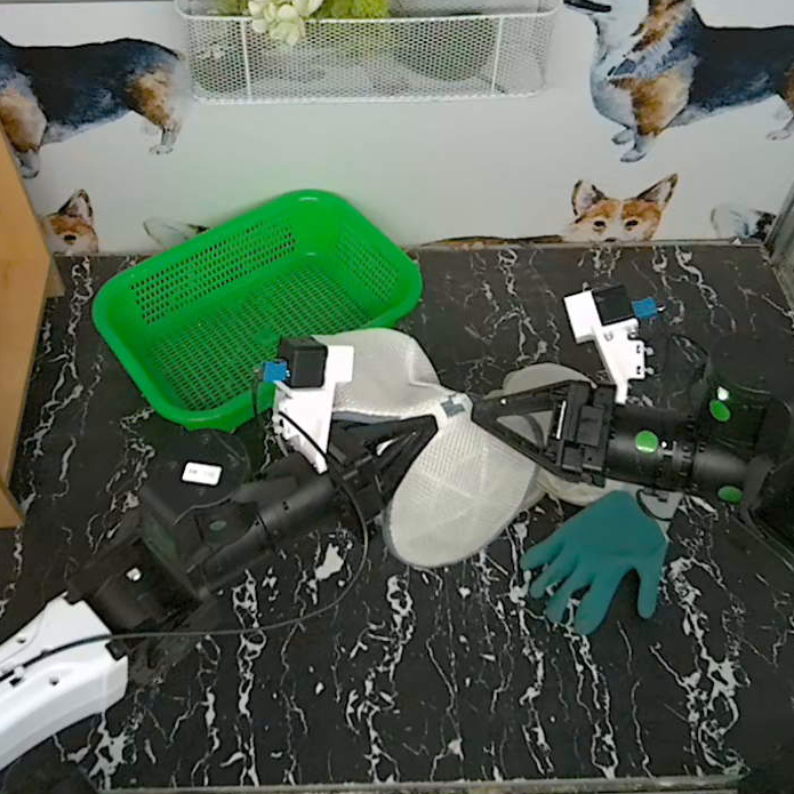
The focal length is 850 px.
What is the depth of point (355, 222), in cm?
116.5
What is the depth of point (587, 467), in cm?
57.4
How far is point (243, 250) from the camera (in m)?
1.174
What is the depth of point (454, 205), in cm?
122.6
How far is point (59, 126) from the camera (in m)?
1.109
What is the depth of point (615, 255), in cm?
124.9
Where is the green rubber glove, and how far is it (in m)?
(614, 535), 0.945 m
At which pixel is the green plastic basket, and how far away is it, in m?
(194, 321), 1.153 m
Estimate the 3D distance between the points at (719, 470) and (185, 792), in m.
0.570
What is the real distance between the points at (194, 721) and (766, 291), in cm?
93.0
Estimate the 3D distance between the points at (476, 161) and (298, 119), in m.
0.255
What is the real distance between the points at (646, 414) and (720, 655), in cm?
42.2
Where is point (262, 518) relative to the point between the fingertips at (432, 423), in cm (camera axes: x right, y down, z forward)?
-12.5, 5.7, -7.3
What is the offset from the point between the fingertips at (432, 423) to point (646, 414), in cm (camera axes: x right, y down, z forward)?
14.4, -1.4, -6.2
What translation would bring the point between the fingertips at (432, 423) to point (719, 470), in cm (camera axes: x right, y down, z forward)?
18.3, 2.1, -9.0
